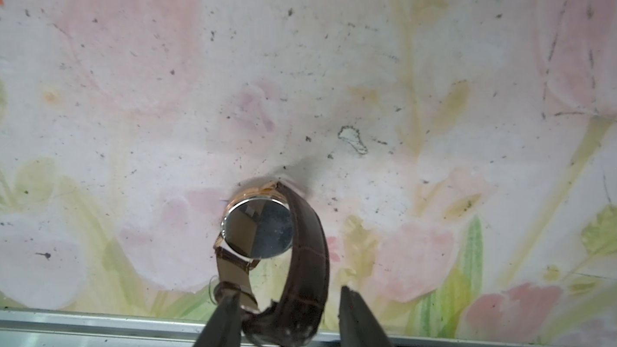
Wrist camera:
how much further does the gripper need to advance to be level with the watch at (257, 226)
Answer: approximately 55 millimetres
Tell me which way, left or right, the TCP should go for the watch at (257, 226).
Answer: left
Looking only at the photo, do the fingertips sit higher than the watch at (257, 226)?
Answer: no
